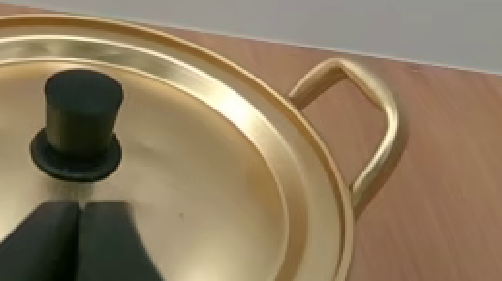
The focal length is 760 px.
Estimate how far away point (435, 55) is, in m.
0.456
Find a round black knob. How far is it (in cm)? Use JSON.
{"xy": [78, 144], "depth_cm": 22.0}
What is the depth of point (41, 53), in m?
0.277
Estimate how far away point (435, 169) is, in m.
0.370
